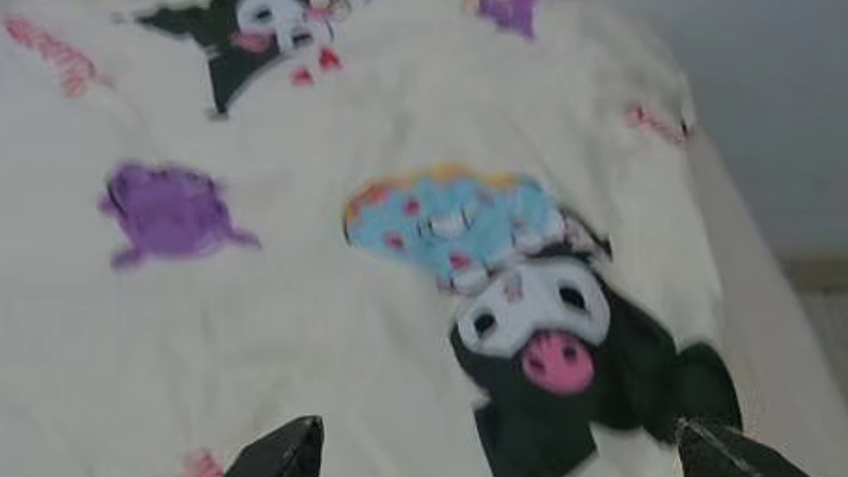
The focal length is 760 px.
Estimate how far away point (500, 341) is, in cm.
44.2
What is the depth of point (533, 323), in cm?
45.1
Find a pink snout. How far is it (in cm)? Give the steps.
Pixel: (558, 364)
Endpoints: (520, 363), (591, 363)
Apparent span = 591 - 520 = 71 px
Actual span: about 4.1 cm
Distance = focal length * actual span / apparent span = 760 * 4.1 / 71 = 43.9 cm
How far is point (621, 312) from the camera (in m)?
0.468
